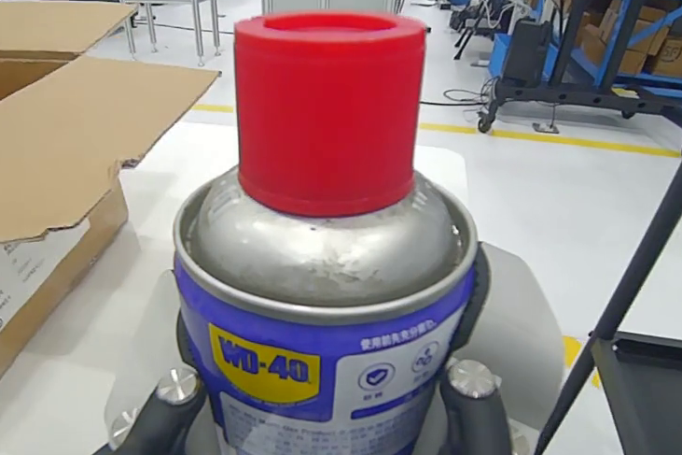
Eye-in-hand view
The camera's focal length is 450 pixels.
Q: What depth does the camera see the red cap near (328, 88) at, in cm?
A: 6.5 cm.
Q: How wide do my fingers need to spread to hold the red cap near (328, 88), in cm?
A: 3.0 cm.
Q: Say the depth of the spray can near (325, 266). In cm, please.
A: 7.4 cm.
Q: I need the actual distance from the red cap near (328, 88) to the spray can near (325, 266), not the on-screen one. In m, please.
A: 0.028 m.
